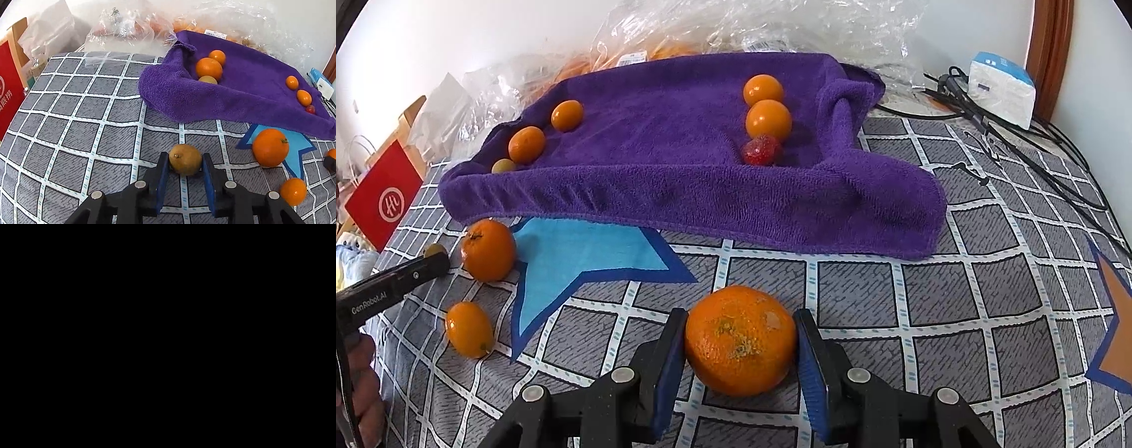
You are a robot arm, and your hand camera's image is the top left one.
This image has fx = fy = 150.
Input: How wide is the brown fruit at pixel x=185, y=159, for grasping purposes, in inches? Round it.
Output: 1 in
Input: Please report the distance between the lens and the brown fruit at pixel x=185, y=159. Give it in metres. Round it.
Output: 0.11 m
